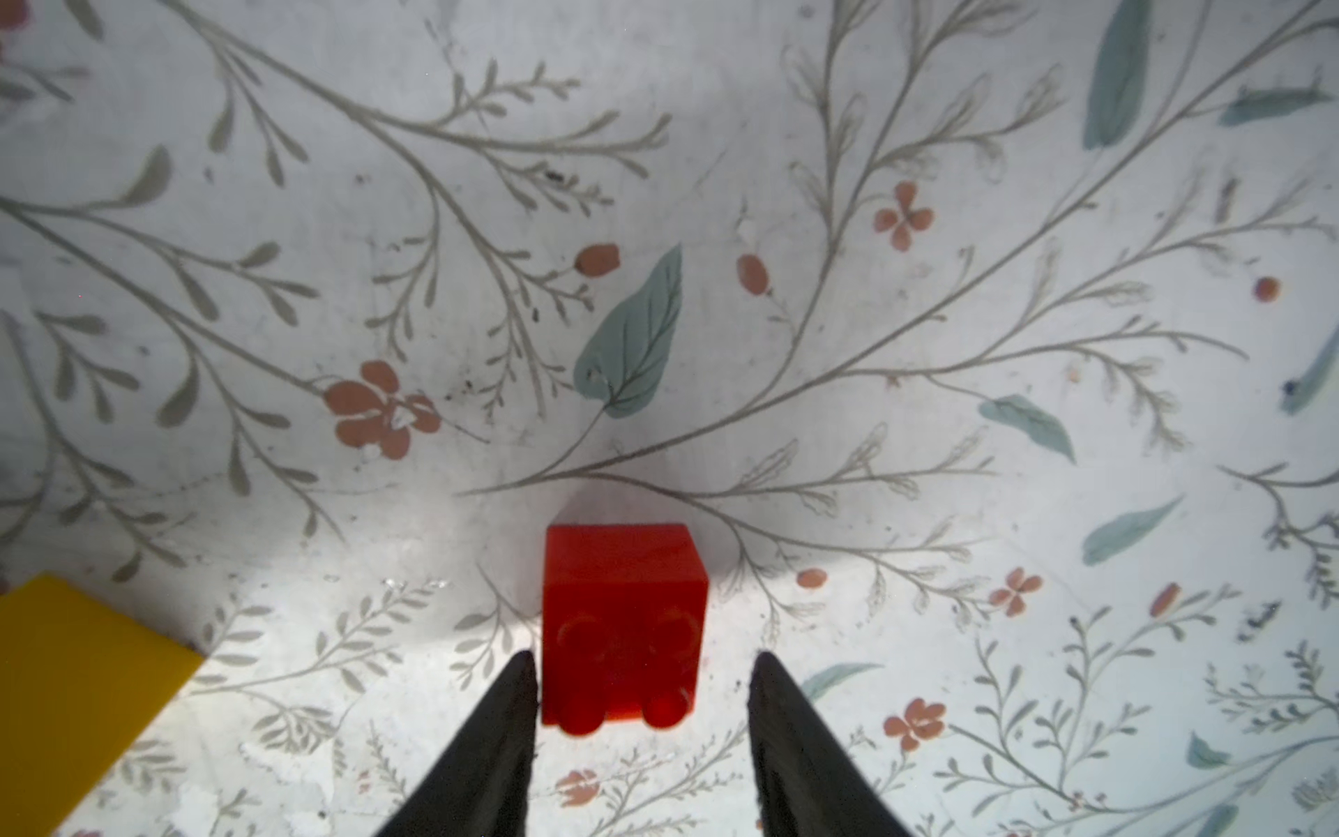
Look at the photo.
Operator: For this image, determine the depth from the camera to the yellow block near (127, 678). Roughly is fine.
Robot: 9 cm
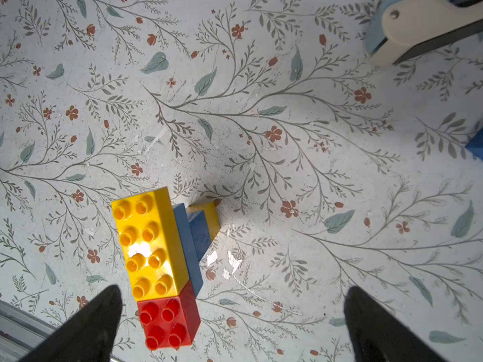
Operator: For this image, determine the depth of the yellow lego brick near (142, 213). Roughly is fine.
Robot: 14 cm
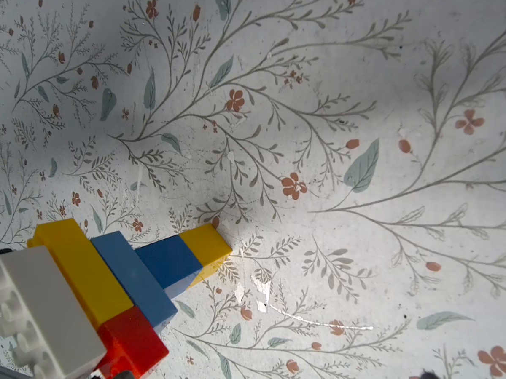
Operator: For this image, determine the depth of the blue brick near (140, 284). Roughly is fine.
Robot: 17 cm
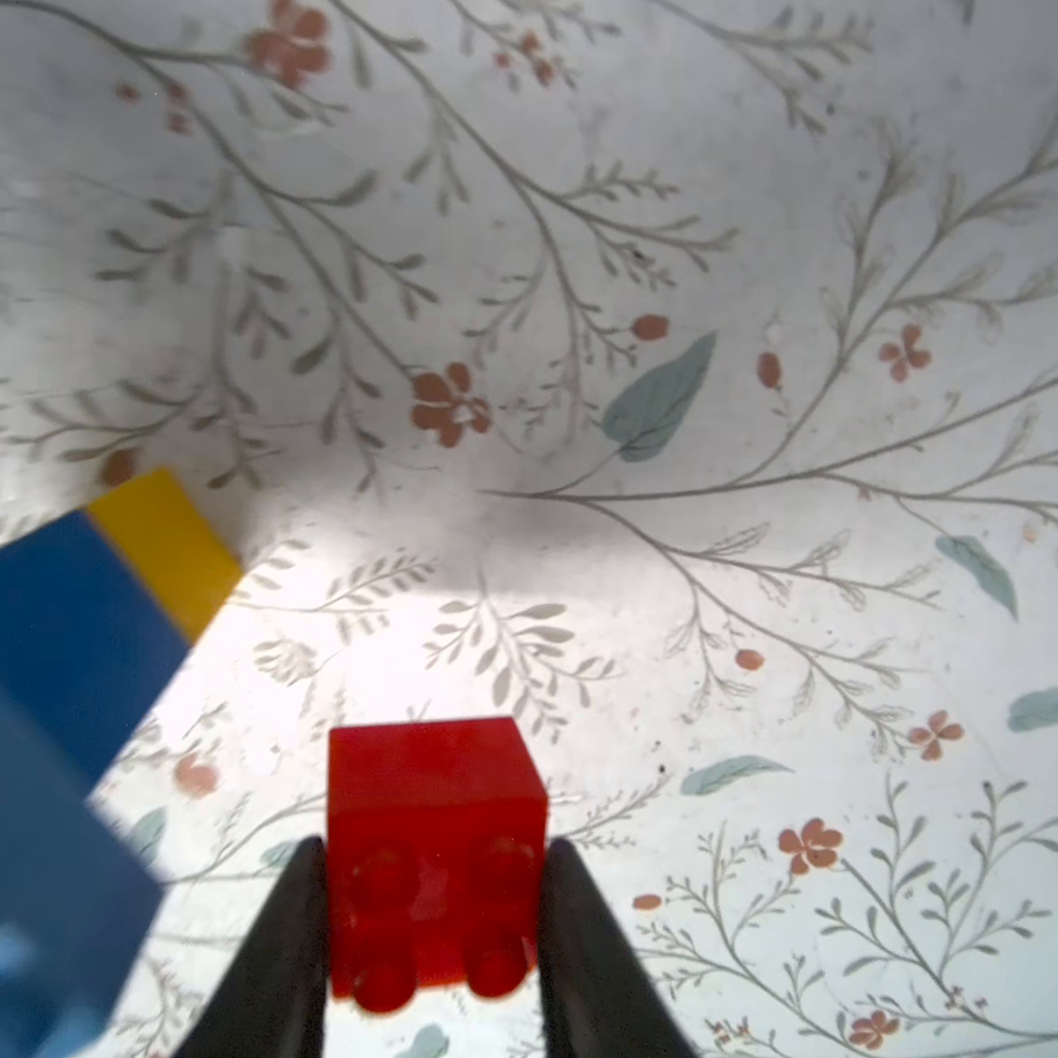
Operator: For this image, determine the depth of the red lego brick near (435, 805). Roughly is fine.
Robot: 8 cm
